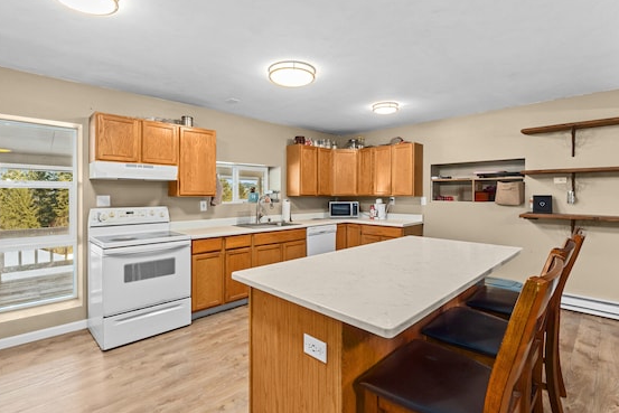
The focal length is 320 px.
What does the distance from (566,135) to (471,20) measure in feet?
8.30

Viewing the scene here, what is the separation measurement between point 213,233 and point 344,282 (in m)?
2.43

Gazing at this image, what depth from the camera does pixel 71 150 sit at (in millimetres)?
3237

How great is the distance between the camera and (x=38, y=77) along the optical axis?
296cm

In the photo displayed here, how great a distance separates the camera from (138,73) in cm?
299

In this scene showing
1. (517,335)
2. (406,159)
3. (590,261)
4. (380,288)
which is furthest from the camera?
(406,159)

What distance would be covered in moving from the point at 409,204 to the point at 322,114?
2.02m

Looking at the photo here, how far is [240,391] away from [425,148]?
4169 millimetres

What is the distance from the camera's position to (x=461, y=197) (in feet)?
15.8

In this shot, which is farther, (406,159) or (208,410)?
(406,159)

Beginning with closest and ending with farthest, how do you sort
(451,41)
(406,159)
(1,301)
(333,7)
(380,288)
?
1. (380,288)
2. (333,7)
3. (451,41)
4. (1,301)
5. (406,159)

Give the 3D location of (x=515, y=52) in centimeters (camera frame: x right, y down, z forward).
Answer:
(165, -124, 259)

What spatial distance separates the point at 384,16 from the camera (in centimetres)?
209

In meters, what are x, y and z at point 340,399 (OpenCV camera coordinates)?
(0.12, 0.75, 1.25)

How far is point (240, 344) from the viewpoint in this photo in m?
2.90

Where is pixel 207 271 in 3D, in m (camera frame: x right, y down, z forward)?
(-1.12, 0.71, 3.52)

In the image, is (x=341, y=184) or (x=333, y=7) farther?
(x=341, y=184)

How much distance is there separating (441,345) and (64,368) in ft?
9.05

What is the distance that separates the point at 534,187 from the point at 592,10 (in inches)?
95.8

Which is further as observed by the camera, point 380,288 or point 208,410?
point 208,410

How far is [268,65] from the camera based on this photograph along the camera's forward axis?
2.83m

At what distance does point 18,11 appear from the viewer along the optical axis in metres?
2.00

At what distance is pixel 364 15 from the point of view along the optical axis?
6.80 ft
